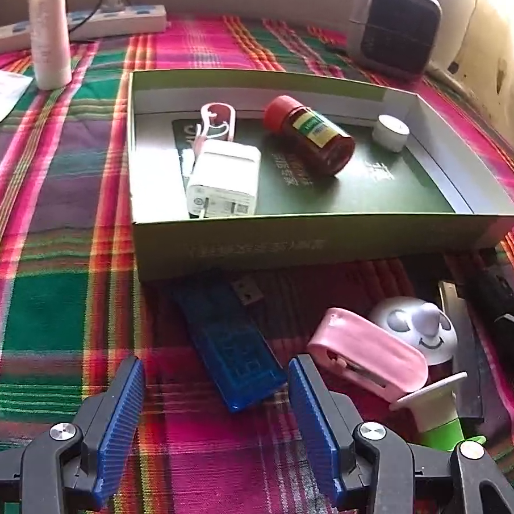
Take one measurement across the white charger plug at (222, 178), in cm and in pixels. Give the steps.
Actual size ≈ 3.2 cm
Endpoints: (189, 176), (258, 182)
Size in pixels = √((258 − 189)² + (182 − 176)²) = 69 px
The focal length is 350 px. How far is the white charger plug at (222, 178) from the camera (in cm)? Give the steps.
Distance = focal length × actual size ÷ size in pixels = 350 × 3.2 ÷ 69 = 16.2 cm
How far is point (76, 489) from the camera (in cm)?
6.1
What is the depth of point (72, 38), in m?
0.34
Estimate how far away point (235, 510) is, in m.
0.10
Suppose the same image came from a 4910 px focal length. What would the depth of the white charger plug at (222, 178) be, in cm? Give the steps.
Distance = focal length × actual size ÷ size in pixels = 4910 × 3.2 ÷ 69 = 227.7 cm
